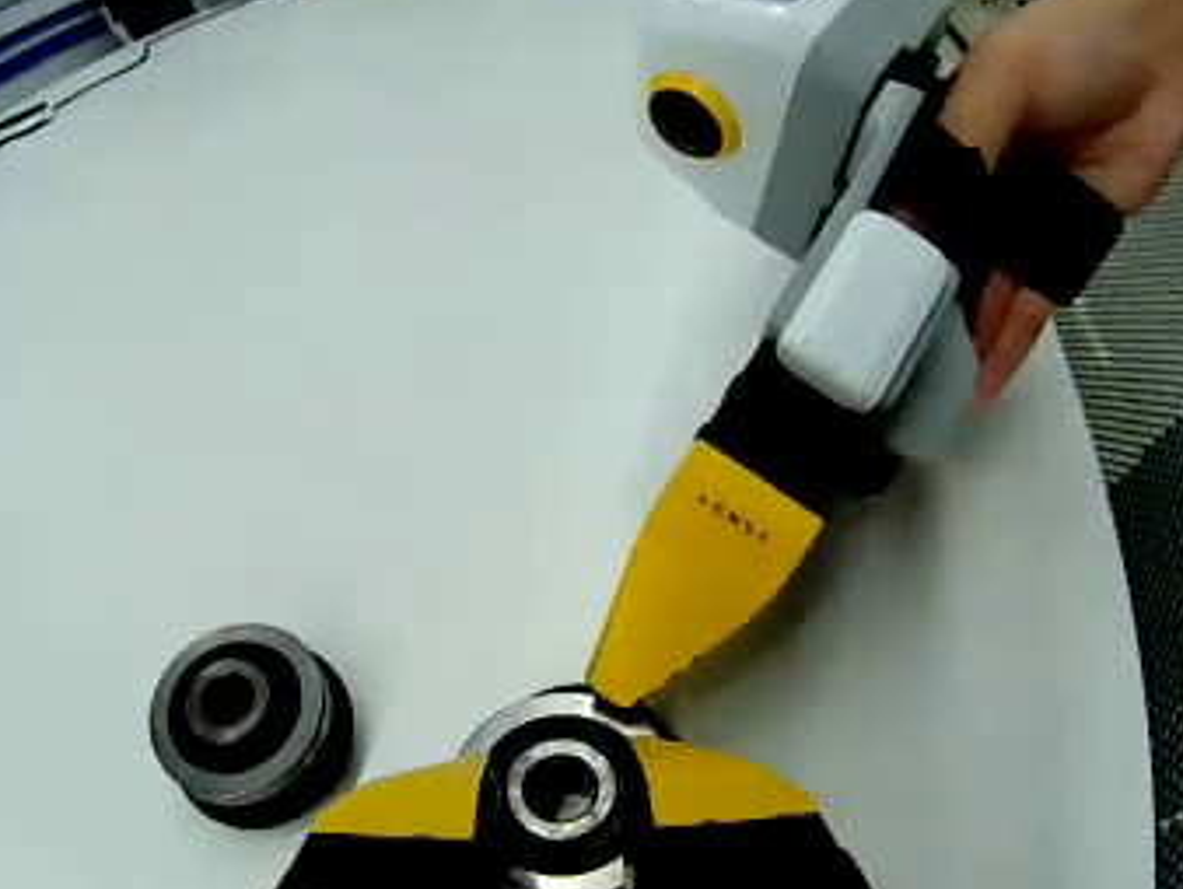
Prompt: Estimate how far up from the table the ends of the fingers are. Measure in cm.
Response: 2.6 cm

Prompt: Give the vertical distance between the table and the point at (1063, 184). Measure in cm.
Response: 7.9 cm

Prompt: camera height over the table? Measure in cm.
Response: 14.7 cm

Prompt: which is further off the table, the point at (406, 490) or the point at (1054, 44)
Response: The point at (1054, 44)

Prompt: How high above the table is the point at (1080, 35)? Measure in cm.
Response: 11.8 cm

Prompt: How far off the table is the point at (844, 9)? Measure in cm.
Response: 11.5 cm

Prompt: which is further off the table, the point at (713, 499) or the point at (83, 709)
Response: The point at (713, 499)

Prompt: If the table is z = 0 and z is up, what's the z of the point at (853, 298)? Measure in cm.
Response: 7.8 cm

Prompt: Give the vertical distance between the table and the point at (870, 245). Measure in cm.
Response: 8.5 cm

